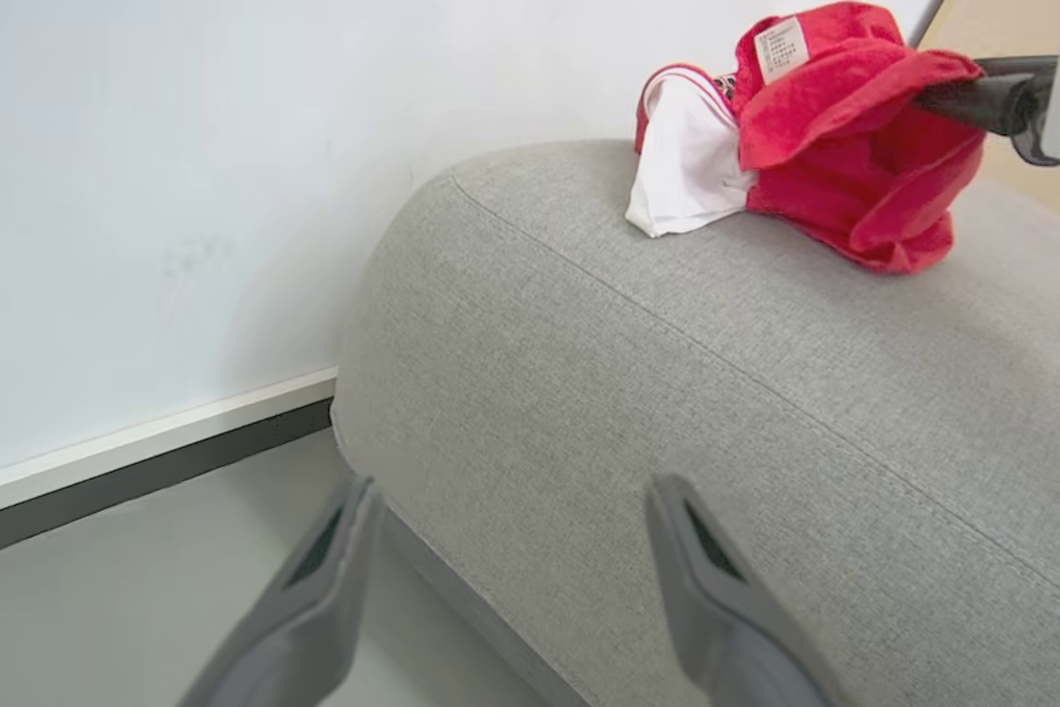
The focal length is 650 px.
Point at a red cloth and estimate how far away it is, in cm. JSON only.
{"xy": [865, 164], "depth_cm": 34.8}
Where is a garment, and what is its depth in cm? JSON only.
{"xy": [694, 184], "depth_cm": 37.5}
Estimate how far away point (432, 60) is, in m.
0.512
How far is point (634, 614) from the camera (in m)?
0.354
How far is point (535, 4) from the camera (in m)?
0.552
